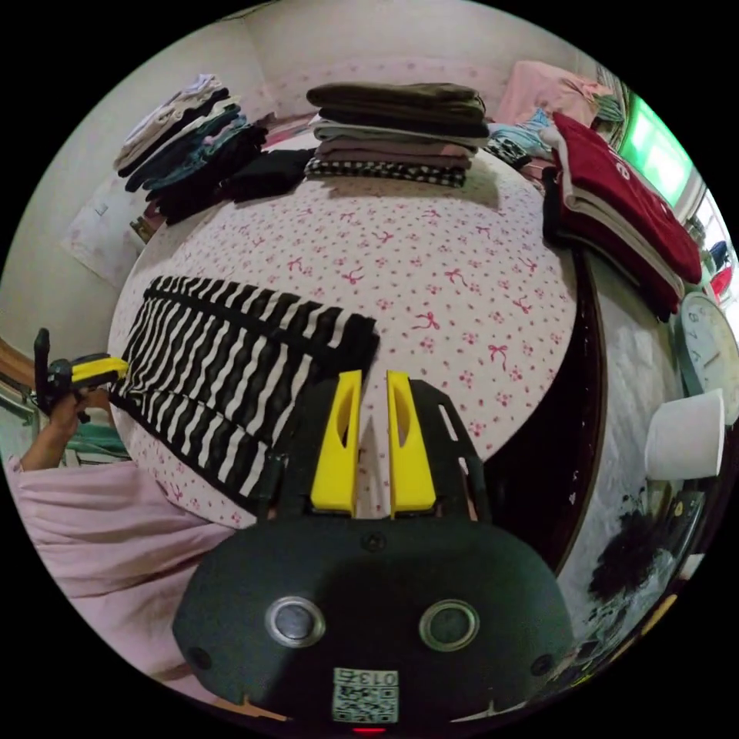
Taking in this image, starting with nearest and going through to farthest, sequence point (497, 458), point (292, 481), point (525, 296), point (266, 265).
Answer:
point (292, 481)
point (497, 458)
point (525, 296)
point (266, 265)

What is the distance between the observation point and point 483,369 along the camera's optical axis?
0.660ft

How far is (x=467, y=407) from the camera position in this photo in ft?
0.633

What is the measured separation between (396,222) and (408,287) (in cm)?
13.0

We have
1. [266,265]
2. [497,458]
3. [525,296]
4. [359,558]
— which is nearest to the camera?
[359,558]

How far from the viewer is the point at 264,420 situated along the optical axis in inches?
7.95

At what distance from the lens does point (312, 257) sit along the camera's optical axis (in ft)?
0.871

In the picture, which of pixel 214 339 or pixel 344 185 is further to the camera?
pixel 344 185

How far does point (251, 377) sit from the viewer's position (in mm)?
218

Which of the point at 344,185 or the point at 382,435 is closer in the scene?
the point at 382,435

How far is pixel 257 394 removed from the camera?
210 mm

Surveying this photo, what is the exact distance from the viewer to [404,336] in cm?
21.9

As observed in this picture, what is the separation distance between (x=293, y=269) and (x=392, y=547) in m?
0.310

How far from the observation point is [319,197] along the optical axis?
0.314 m

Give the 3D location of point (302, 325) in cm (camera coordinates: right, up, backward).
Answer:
(-7.5, 5.5, -22.6)

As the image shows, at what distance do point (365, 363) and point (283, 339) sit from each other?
0.096 m

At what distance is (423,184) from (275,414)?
0.451 m

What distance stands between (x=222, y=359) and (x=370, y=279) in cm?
20.6

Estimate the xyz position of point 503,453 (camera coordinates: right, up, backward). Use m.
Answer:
(0.133, -0.078, -0.184)

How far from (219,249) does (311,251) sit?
0.705 feet

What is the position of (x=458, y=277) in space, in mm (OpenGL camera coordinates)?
(108, 119, -234)

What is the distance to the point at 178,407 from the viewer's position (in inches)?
8.57

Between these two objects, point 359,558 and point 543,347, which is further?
point 543,347
